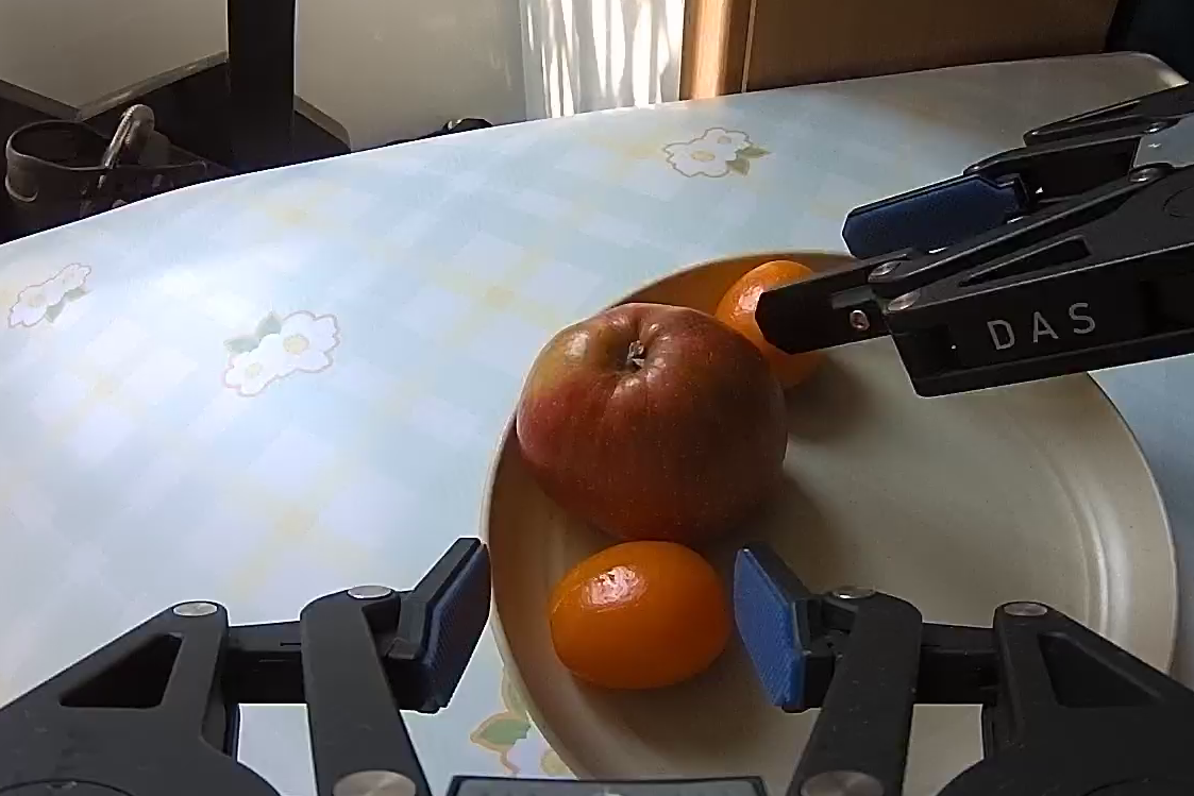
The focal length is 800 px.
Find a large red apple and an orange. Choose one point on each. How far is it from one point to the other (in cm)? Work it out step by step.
Large red apple: pixel (650, 415), depth ≈ 18.1 cm
Orange: pixel (637, 616), depth ≈ 17.3 cm
Difference across the image ≈ 4.5 cm
Depth difference = 18.1 − 17.3 = 0.8 cm
Distance = √(difference across the image² + depth difference²) = √(4.5² + 0.8²) = 4.6 cm
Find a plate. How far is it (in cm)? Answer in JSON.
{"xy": [956, 506], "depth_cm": 22.1}
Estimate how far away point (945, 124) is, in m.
0.37
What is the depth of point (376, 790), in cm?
6.1
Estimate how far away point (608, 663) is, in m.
0.17
